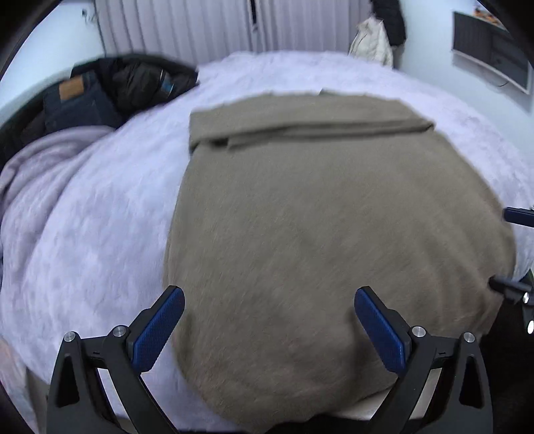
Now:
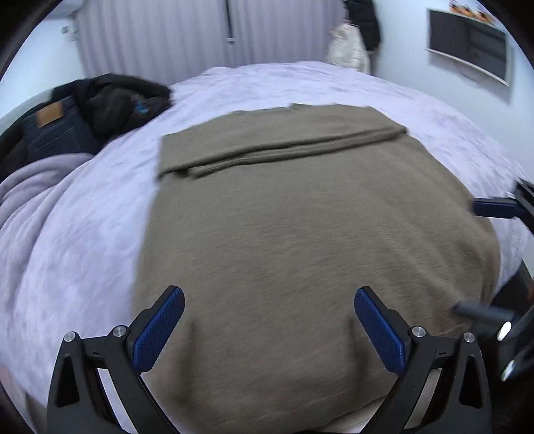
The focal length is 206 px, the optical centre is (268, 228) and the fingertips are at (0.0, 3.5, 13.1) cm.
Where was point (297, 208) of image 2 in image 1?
[326, 186]
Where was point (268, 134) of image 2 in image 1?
[303, 114]
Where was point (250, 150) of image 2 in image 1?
[283, 128]
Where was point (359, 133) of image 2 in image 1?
[389, 122]
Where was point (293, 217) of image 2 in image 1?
[322, 195]
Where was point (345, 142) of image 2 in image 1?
[375, 129]
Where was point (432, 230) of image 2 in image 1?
[454, 219]
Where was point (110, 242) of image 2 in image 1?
[137, 208]
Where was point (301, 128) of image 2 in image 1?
[332, 112]
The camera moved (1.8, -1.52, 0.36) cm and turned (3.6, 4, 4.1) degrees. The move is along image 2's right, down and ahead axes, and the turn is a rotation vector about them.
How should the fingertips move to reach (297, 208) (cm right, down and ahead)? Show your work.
Same point in image 1: (326, 186)
Lens distortion: too large to triangulate
Depth: about 18.8 cm
Right of the camera = (x - centre x) * depth / focal length = (297 - 268) * 18.8 / 206 = 2.6 cm
Down from the camera = (y - centre y) * depth / focal length = (208 - 228) * 18.8 / 206 = -1.8 cm
From the fingertips = (right, down, depth) - fingertips = (2.6, -1.8, 18.8) - (0.0, 3.5, 13.1) = (2.6, -5.3, 5.7) cm
If I closed now, would that point be between the fingertips? no
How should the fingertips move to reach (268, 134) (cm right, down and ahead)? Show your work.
Same point in image 1: (303, 114)
Lens distortion: too large to triangulate
Depth: about 28.3 cm
Right of the camera: about 0.0 cm
Down from the camera: about -13.8 cm
From the fingertips = (right, down, depth) - fingertips = (0.0, -13.8, 28.3) - (0.0, 3.5, 13.1) = (0.0, -17.3, 15.2) cm
If I closed now, would that point be between the fingertips? no
